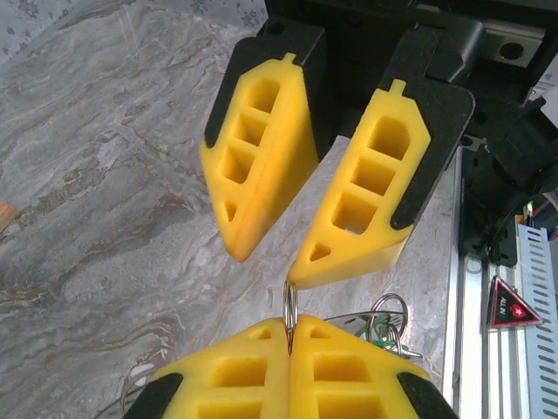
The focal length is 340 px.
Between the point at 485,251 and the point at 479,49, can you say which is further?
the point at 485,251

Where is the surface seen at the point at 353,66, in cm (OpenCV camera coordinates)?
(2.5, -5.1, 12.2)

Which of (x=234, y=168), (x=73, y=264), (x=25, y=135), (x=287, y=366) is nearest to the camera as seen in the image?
(x=287, y=366)

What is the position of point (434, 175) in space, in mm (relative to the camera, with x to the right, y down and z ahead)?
(39, -9, 89)

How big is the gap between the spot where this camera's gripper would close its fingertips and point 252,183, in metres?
0.046

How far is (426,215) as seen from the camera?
1.495 ft

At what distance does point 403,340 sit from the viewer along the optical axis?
370mm

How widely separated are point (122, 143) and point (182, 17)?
0.319 metres

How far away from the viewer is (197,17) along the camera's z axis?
64.5 cm

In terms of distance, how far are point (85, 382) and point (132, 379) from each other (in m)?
0.043

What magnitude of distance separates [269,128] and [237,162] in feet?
0.056

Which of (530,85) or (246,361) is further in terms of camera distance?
(530,85)

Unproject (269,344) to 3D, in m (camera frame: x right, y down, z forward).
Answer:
(-0.003, 0.029, 0.074)

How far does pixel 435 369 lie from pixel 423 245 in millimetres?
145

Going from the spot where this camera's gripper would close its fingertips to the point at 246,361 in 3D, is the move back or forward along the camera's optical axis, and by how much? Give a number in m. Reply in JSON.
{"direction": "back", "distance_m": 0.022}

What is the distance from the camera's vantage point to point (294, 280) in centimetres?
10.0

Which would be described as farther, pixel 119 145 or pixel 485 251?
pixel 119 145

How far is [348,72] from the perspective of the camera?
12.5 cm

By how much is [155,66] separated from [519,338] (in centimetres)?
63.7

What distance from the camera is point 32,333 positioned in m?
0.341

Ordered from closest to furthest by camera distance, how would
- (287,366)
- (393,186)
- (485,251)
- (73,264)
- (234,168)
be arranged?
(287,366) → (393,186) → (234,168) → (73,264) → (485,251)

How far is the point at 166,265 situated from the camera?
390 millimetres

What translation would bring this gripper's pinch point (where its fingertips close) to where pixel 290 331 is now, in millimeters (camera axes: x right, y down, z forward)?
(0, -6, -12)

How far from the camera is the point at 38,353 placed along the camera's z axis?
0.333 m

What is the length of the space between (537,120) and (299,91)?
0.354 metres

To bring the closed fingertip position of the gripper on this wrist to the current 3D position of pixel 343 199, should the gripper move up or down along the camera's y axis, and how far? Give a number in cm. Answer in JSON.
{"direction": "up", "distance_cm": 3.8}

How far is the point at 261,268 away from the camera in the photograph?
0.399 m
